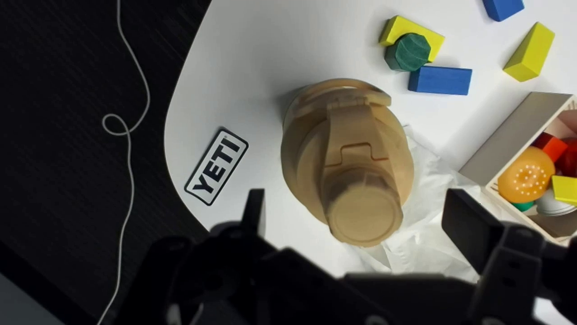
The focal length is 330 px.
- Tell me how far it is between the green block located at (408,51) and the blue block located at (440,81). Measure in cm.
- Close to 5.3 centimetres.
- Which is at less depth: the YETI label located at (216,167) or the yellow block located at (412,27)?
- The yellow block is the nearer one.
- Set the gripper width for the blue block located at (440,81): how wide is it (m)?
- 0.030 metres or so.
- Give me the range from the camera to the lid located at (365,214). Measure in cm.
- The camera is 16.5 centimetres from the lid located at (365,214).
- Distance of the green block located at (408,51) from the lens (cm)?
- Depth: 35.9 centimetres.
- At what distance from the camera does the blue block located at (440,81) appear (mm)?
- Depth: 376 millimetres.
